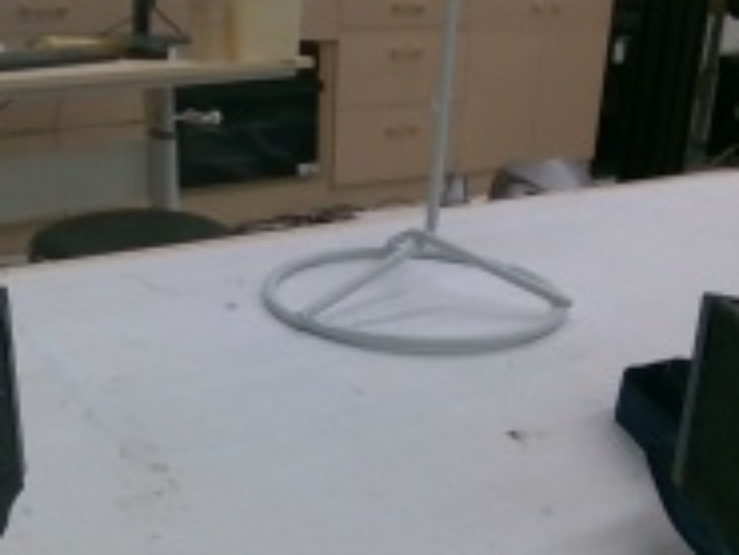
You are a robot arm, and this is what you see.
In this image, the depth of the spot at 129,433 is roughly 27.5 cm.
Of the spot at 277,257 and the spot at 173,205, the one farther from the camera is the spot at 173,205.
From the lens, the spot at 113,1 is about 251.1 cm away.
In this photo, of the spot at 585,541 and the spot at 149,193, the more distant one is the spot at 149,193.
